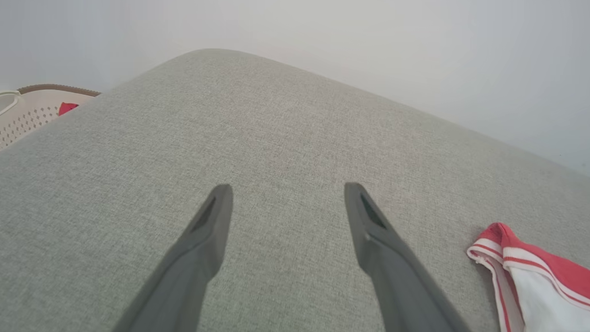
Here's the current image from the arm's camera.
Prompt: Out of the point at (14, 155) and the point at (118, 47), which one is the farther away?
Response: The point at (118, 47).

Prompt: For this image, is the point at (477, 65) less than 45 cm away from the camera?
Response: No.

Prompt: Am I right that the point at (581, 260) is closer to the camera than the point at (165, 275), or not?
Response: No.

Prompt: I'd like the distance from the camera to the point at (476, 177).
Response: 32 cm.

Prompt: How far apart are the point at (476, 177) and the point at (380, 63) in real space, point to point?
Response: 39 cm.

Prompt: Please tell me the depth of the point at (380, 63) as seen from the camera.
Response: 62 cm.

Prompt: Could you work out the distance between the point at (165, 275) and the point at (581, 260)?
Response: 36 cm.

